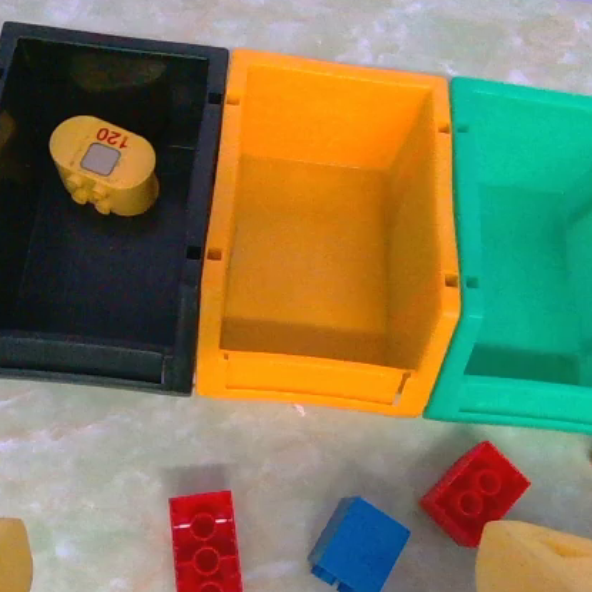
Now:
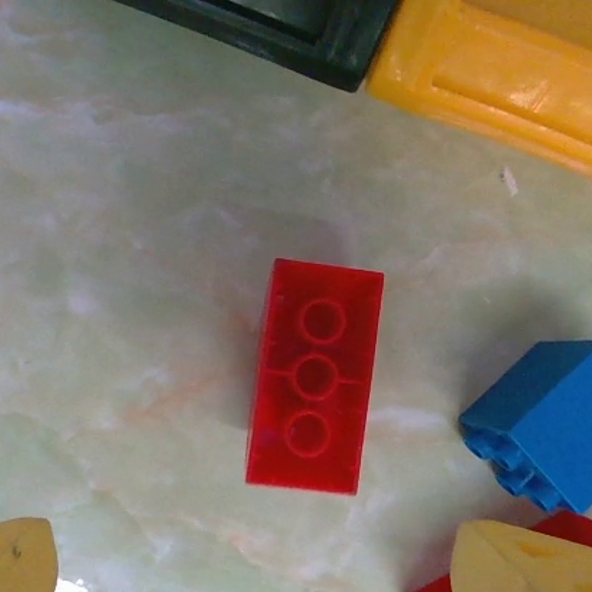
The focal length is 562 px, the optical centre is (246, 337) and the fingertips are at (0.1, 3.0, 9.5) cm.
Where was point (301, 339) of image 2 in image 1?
[193, 540]
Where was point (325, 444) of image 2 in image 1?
out of view
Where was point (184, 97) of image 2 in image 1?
[101, 412]
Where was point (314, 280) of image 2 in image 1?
[192, 504]
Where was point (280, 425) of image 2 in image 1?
out of view
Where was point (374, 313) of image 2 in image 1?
[230, 514]
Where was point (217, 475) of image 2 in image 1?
out of view
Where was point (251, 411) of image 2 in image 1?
[175, 591]
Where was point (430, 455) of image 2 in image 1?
[297, 588]
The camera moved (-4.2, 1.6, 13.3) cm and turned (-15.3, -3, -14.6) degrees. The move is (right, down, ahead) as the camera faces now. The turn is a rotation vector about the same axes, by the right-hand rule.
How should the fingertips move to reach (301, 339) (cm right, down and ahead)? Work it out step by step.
Match in image 1: (193, 540)
Lens distortion: small
Corrected for the turn = (193, 540) rotated by (15.3, 3, 14.6) degrees = (196, 368)
Parallax in x = 196 - 301 = -105 px
Pixels from centre = 196 - 246 = -50 px
Depth = (focal length * move right - pixels from centre * move ahead) / parallax = (562 * (-4.2) - (-50) * 13.3) / (-105) = (-2360.4 - (-665)) / (-105) = -1695.4 / (-105) = 16.1 cm
Right of the camera = (x - centre x) * depth / focal length = (301 - 246) * 16.1 / 562 = 1.6 cm
Down from the camera = (y - centre y) * depth / focal length = (339 - 337) * 16.1 / 562 = 0.1 cm
Offset = (right, down, depth) - fingertips = (1.6, 0.1, 16.1) - (0.1, 3.0, 9.5) = (1.5, -2.9, 6.6) cm
Between the fingers? no
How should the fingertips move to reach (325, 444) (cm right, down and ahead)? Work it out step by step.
Match in image 1: out of view, so can't triangulate
Depth ≈ 15.9 cm
Right of the camera = (x - centre x) * depth / focal length = (325 - 246) * 15.9 / 562 = 2.2 cm
Down from the camera = (y - centre y) * depth / focal length = (444 - 337) * 15.9 / 562 = 3.0 cm
Offset = (right, down, depth) - fingertips = (2.2, 3.0, 15.9) - (0.1, 3.0, 9.5) = (2.1, 0.0, 6.4) cm
Between the fingers? no
